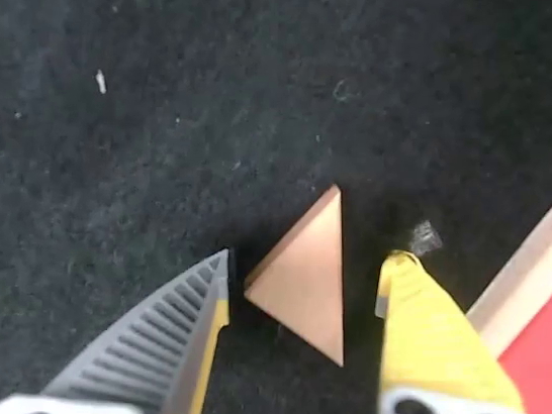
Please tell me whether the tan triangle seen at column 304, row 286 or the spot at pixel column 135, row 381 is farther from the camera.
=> That's the tan triangle seen at column 304, row 286.
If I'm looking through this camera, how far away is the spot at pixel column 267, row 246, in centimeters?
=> Roughly 11.8cm.
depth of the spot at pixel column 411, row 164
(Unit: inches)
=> Close to 4.5in.
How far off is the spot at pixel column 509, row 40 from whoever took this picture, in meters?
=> The spot at pixel column 509, row 40 sits about 0.106m away.
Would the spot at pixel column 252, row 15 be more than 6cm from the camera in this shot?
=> Yes
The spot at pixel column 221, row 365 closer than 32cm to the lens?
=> Yes
